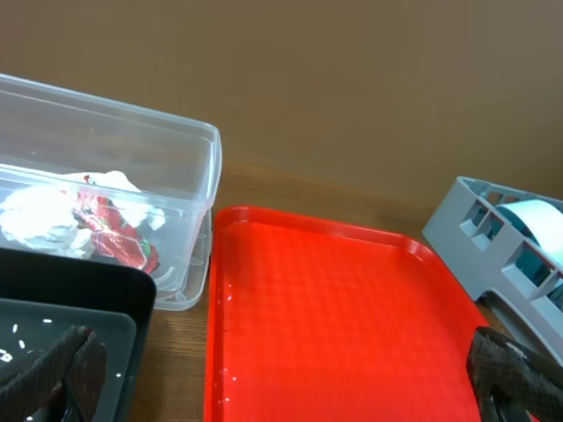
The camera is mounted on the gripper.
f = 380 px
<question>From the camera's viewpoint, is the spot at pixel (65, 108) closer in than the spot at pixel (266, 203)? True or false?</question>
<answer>true</answer>
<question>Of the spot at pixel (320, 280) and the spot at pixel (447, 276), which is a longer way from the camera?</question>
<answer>spot at pixel (447, 276)</answer>
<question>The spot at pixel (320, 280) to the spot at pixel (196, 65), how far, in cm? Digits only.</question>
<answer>35.0</answer>
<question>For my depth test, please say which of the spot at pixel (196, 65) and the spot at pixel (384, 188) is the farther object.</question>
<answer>spot at pixel (384, 188)</answer>
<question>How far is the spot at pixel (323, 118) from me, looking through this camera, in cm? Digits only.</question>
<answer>60.2</answer>
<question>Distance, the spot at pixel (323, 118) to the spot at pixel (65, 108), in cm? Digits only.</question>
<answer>35.9</answer>
